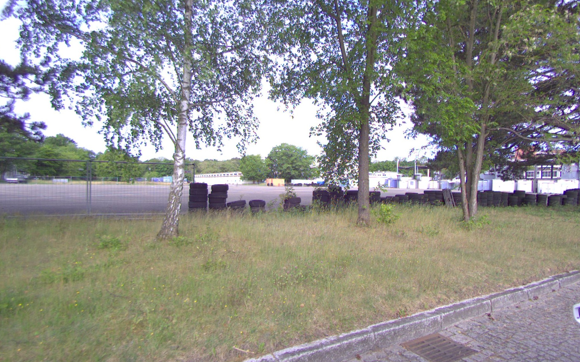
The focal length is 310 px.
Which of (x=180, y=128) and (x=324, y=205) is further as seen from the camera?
(x=324, y=205)

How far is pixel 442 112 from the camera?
7.04m

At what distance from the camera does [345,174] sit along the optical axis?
1178 centimetres

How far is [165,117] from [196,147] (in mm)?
1509

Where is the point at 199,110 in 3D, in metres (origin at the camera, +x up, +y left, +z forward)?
(2.01, 2.69, 9.10)

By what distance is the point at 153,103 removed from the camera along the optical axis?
6121 mm

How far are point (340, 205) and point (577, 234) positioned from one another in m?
6.70

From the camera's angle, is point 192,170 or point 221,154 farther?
point 192,170

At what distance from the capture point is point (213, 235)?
633 centimetres

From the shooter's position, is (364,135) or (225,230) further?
(364,135)

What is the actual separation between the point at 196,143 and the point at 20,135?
4.55 meters

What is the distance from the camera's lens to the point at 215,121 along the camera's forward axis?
897 centimetres

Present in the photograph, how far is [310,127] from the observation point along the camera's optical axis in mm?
7779

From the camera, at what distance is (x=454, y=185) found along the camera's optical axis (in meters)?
9.41

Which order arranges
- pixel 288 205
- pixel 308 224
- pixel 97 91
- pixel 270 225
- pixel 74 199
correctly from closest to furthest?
pixel 97 91, pixel 270 225, pixel 308 224, pixel 288 205, pixel 74 199

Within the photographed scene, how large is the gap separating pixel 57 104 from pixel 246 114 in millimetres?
4395

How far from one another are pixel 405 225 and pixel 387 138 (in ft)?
9.26

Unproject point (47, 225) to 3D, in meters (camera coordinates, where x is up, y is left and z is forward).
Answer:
(-1.05, 5.96, 7.53)

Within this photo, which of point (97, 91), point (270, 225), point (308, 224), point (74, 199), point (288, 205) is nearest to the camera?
point (97, 91)

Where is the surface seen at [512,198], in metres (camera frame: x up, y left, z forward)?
(-1.12, -15.03, 20.54)

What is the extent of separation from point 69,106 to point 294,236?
19.8ft

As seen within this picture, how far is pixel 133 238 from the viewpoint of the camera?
20.3 feet

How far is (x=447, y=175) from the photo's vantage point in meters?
14.8
